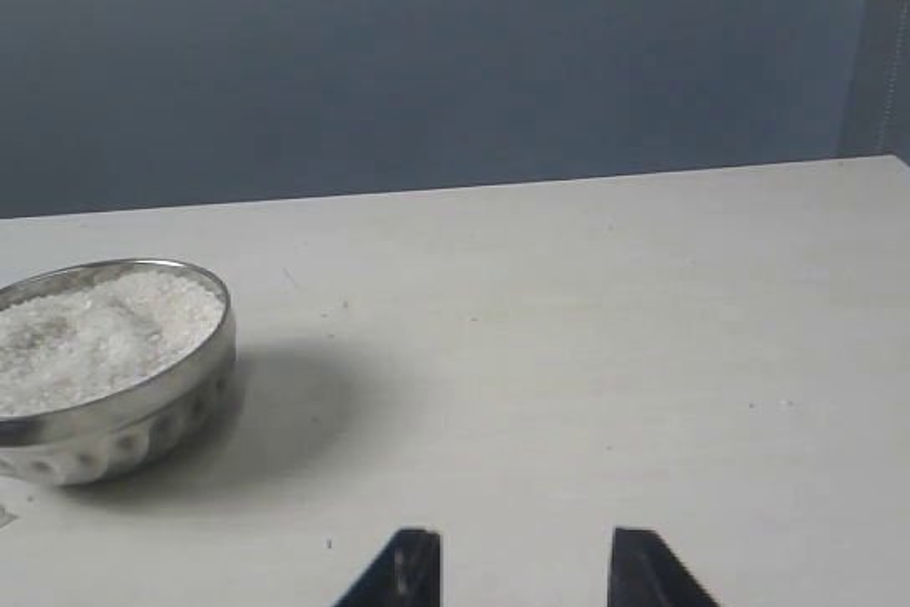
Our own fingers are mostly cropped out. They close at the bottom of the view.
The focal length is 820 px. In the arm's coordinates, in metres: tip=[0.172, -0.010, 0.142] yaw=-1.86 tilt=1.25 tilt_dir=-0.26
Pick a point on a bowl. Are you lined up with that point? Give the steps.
Bowl: pixel (106, 370)
Where the gripper would land, going straight down: below the picture
Gap right in the picture ≈ -0.199 m
Gap up in the picture ≈ 0.216 m
Picture right, in the arm's axes = (cos(yaw), sin(yaw)) = (cos(-1.86), sin(-1.86)) = (-0.285, -0.958)
Picture up, in the arm's axes = (-sin(yaw), cos(yaw)) = (0.958, -0.285)
Move = gap right × picture right + gap up × picture up = -0.199 × (-0.285, -0.958) + 0.216 × (0.958, -0.285) = (0.264, 0.129) m
Target = tip + move = (0.172, -0.010) + (0.264, 0.129) = (0.436, 0.119) m
Distance to move = √(0.264² + 0.129²) = 0.294 m
Lined up (within 0.02 m)? 0.294 ≥ 0.02, so no
